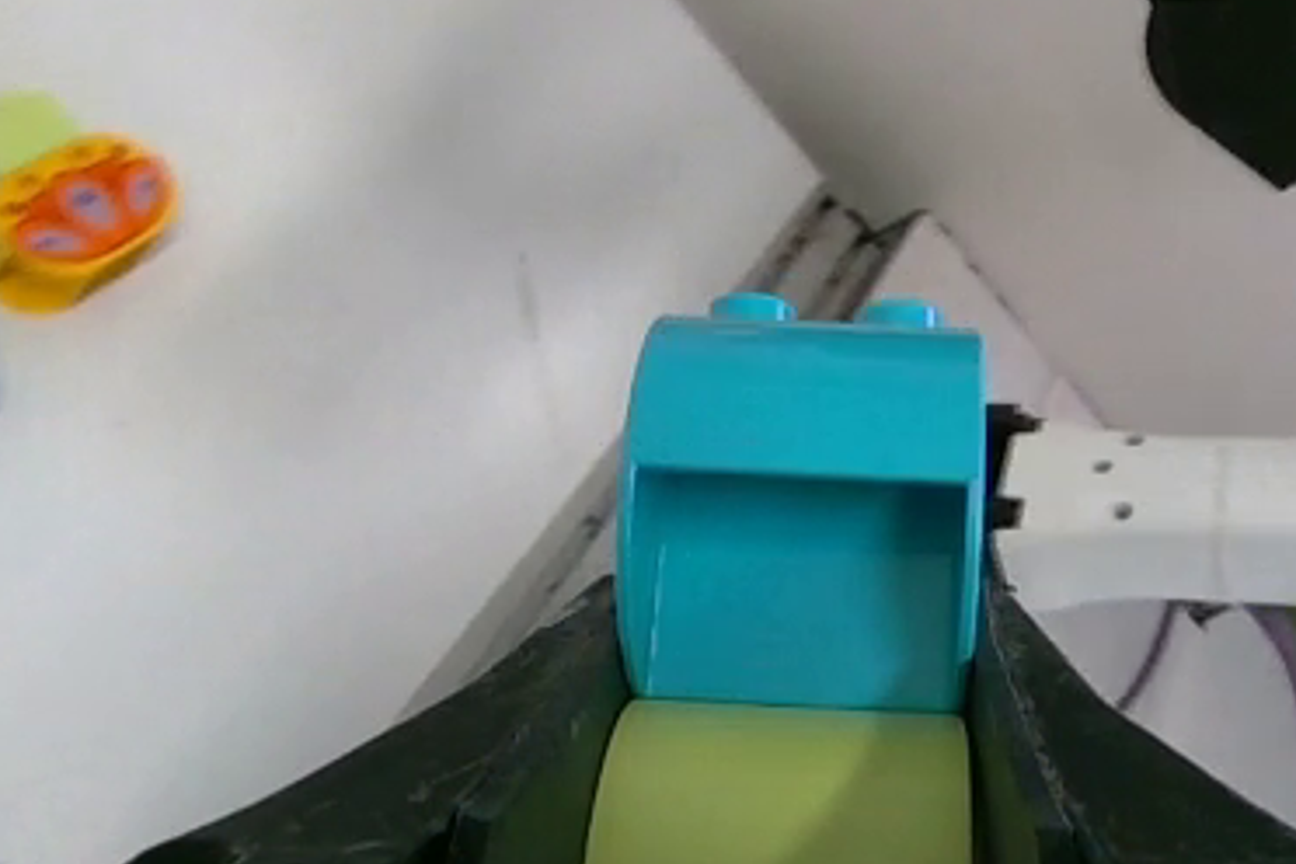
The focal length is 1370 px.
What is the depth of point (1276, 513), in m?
0.474
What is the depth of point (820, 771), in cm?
12.0
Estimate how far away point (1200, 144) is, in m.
0.728
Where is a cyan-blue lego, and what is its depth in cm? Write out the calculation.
Location: (803, 461)
Opposite edges: (793, 706), (810, 326)
Size in the image = √((810 − 793)² + (706 − 326)²) = 380 px
Actual size ≈ 3.5 cm
Distance = focal length × actual size ÷ size in the image = 1370 × 3.5 ÷ 380 = 12.6 cm
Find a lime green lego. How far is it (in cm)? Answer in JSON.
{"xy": [810, 820], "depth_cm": 11.7}
